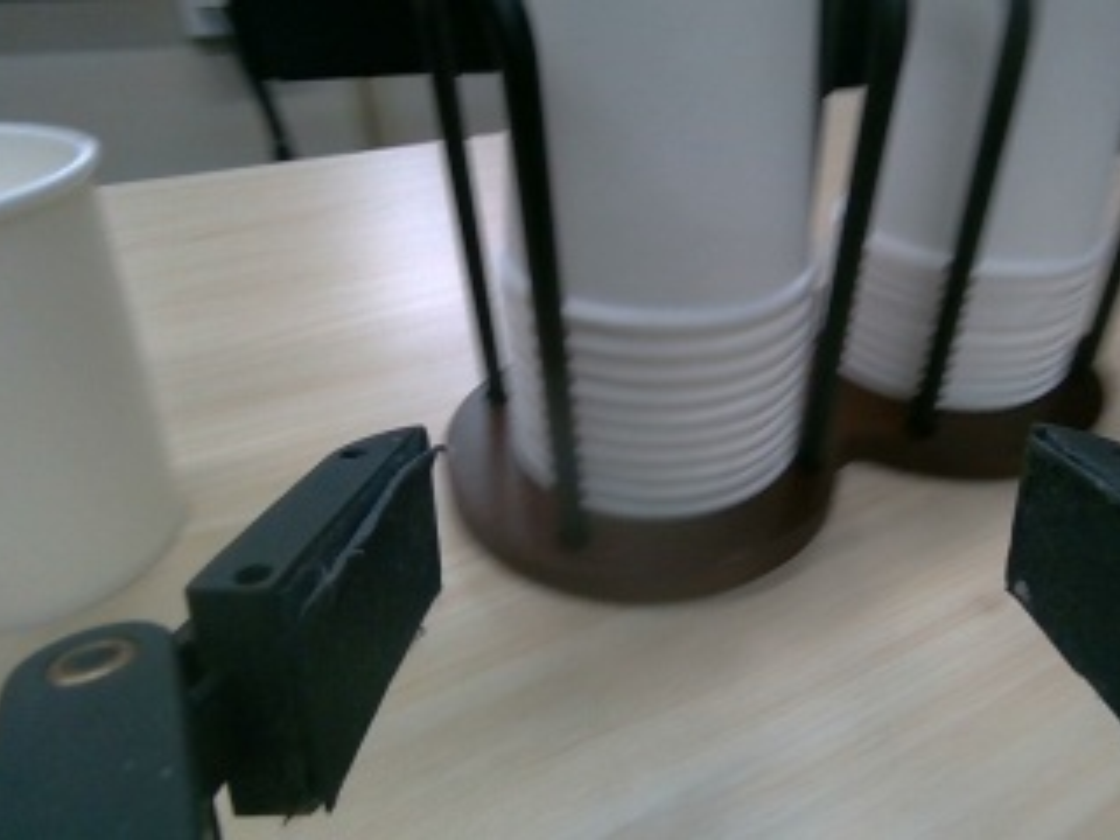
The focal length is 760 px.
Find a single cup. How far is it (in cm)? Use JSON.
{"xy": [12, 369], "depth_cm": 13.8}
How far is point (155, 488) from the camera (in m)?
0.177
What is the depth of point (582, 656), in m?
0.161
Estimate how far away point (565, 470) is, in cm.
16.2
